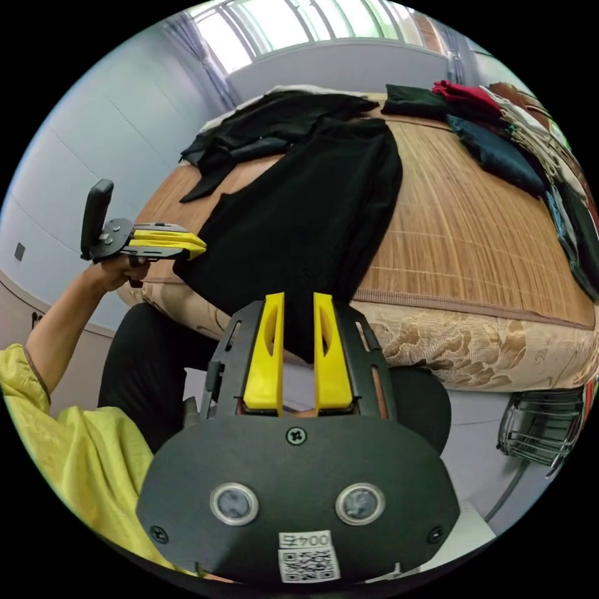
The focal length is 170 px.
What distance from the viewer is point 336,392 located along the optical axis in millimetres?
64

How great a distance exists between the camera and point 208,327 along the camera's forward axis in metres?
0.351

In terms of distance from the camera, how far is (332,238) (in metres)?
0.226

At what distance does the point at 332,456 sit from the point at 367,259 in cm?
24.1

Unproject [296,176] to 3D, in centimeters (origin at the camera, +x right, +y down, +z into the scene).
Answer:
(-1.1, -28.1, 32.6)

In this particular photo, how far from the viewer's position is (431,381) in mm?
180

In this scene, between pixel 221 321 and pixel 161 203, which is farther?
pixel 161 203

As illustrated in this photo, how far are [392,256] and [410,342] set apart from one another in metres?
0.129

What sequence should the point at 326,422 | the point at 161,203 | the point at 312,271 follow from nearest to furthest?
the point at 326,422 → the point at 312,271 → the point at 161,203

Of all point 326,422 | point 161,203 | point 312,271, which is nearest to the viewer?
point 326,422

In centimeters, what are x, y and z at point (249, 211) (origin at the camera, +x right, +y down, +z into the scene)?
(-10.5, -18.6, 31.5)

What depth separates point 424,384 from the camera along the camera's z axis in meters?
0.179

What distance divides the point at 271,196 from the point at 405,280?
0.299 m

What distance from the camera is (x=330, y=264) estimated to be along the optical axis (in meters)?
0.217

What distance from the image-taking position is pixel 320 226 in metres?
0.249

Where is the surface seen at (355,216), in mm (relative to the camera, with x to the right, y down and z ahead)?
(80, -127, 228)

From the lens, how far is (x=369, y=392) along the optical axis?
0.063 m

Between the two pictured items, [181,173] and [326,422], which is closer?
[326,422]

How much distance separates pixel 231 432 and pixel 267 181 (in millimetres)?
434

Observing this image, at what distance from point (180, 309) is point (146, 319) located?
179mm

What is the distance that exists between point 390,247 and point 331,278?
0.121 m

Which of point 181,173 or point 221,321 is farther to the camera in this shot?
point 181,173

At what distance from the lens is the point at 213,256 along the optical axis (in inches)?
11.72
